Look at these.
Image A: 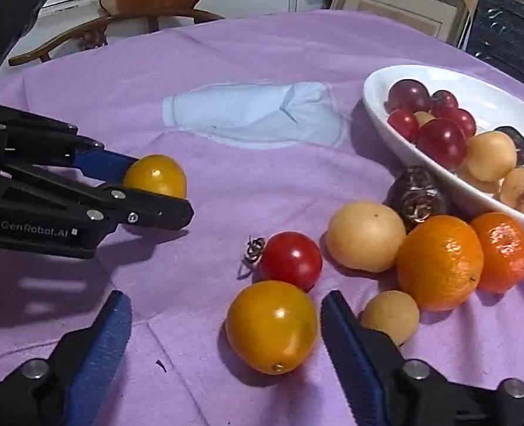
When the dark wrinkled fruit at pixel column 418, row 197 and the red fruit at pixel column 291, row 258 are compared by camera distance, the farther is the dark wrinkled fruit.
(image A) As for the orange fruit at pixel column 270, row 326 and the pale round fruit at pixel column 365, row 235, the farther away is the pale round fruit.
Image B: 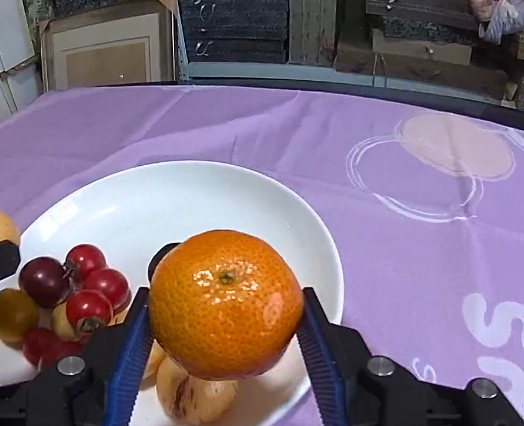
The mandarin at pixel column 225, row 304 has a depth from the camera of 9.7 cm.
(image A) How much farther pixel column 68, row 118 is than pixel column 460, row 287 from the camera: 15.3 cm.
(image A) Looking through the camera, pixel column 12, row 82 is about 38.6 cm away.
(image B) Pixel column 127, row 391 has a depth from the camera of 7.3 cm.
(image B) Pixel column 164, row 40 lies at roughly 114.5 cm from the camera.
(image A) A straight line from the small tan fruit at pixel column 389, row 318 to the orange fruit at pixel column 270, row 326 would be 5.7 cm long.
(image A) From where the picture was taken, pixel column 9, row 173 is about 12.5 cm away.
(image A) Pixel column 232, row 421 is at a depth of 13.2 cm.
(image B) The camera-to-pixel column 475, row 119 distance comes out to 44.8 cm.
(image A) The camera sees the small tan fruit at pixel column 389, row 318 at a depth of 15.2 cm.
